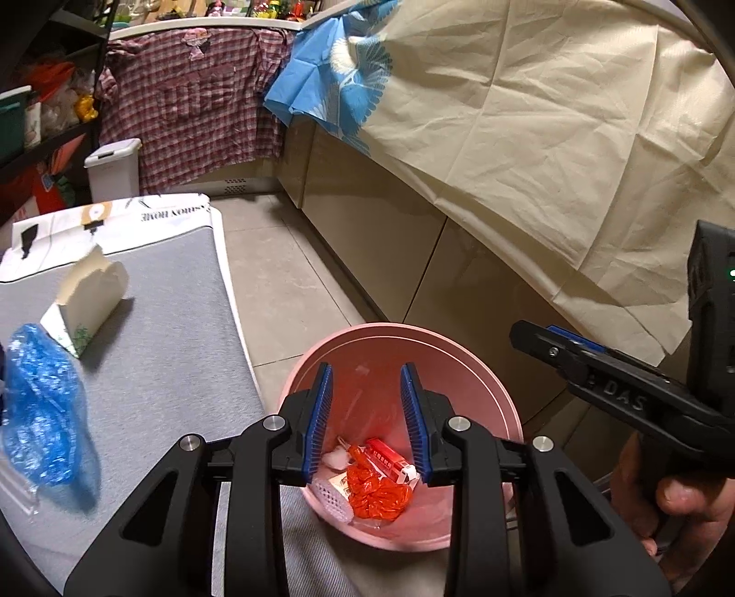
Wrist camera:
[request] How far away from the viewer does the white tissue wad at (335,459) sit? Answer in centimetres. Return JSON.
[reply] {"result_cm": 41.6}
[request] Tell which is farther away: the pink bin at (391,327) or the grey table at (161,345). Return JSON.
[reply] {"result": "pink bin"}
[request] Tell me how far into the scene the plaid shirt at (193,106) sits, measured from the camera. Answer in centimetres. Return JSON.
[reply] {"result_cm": 72.7}
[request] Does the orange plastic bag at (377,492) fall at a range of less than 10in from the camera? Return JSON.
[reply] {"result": false}
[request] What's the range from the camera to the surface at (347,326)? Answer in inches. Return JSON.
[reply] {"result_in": 27.8}
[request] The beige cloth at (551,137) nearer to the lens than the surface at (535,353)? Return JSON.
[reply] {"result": false}
